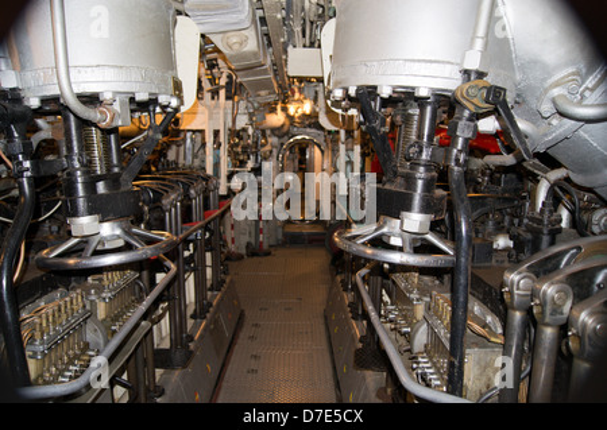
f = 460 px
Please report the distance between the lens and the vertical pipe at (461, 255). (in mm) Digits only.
1240
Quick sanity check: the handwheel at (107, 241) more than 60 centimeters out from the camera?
yep
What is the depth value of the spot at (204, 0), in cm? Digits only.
182.3
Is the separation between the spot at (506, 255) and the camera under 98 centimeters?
nope
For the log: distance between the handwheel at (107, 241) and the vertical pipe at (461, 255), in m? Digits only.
1.112
